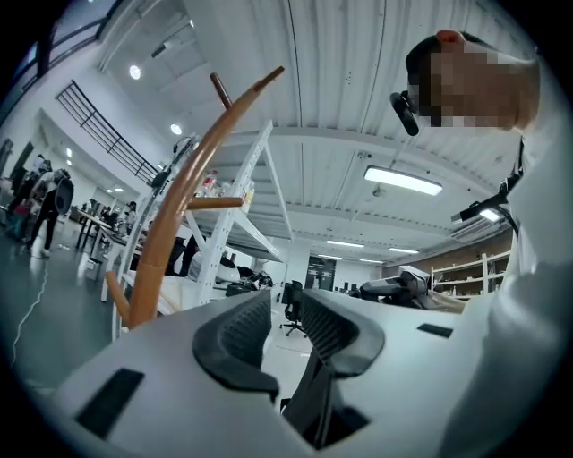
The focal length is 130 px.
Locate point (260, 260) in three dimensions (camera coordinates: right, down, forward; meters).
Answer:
(-0.459, 0.593, 2.358)

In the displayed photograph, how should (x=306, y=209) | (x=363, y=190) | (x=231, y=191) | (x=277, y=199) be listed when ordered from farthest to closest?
(x=306, y=209) → (x=363, y=190) → (x=277, y=199) → (x=231, y=191)

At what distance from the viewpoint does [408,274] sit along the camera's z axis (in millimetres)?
235

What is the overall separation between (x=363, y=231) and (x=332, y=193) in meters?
2.078

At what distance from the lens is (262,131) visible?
0.590 meters

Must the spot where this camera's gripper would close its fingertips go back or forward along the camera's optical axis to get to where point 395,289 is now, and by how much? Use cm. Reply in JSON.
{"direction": "forward", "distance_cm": 10.9}

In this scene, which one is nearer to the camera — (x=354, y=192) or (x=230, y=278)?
(x=230, y=278)

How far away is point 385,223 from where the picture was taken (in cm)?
291.9

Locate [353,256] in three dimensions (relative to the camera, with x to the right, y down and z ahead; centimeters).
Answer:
(267.7, 113.7, 498.2)

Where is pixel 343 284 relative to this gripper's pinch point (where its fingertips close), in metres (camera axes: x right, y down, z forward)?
(2.359, 2.268, 4.967)

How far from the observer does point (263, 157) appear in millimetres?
713

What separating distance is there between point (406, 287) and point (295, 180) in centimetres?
248.0

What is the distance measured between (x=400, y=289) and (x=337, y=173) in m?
2.201

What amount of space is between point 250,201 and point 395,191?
264.4 centimetres

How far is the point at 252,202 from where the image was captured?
1342 millimetres

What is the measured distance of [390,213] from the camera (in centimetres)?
270.4

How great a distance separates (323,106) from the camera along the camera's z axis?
44.85 inches

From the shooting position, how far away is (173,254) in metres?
2.059

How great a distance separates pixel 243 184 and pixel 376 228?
4067 millimetres

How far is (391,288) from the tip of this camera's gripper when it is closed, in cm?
24.6

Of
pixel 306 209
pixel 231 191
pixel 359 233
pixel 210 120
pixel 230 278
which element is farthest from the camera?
pixel 359 233

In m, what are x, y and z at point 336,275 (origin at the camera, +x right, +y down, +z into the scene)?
(2.080, 1.959, 5.216)

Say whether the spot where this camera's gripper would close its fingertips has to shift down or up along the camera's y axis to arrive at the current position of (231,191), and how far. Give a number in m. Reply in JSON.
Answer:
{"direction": "up", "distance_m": 0.185}

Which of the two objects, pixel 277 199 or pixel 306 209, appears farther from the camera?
pixel 306 209

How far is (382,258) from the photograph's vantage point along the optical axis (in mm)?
4835

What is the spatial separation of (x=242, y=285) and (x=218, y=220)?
0.729 meters

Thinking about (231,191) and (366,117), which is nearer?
(231,191)
